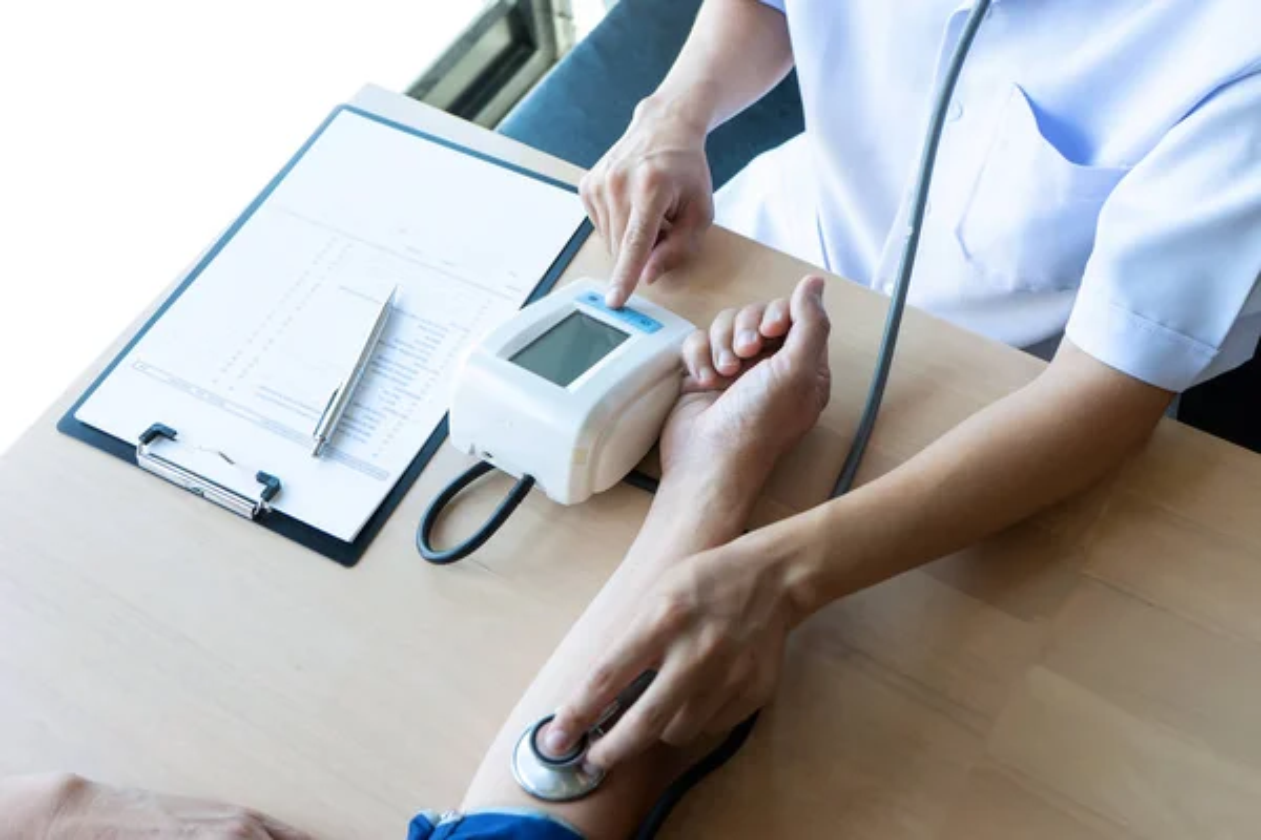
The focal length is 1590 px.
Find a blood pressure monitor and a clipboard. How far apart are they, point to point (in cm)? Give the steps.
Blood pressure monitor: at (570, 389), depth ≈ 90.3 cm
Clipboard: at (263, 475), depth ≈ 93.7 cm
Gap in the image plane ≈ 18.9 cm
Depth gap = 93.7 − 90.3 = 3.4 cm
Total distance = √(gap in the image plane² + depth gap²) = √(18.9² + 3.4²) = 19.2 cm
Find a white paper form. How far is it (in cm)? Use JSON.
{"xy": [324, 309], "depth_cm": 101.5}
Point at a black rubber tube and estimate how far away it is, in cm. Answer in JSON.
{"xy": [482, 530], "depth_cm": 90.7}
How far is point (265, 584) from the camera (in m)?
0.906
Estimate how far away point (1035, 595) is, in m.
0.898
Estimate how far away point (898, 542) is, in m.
0.889
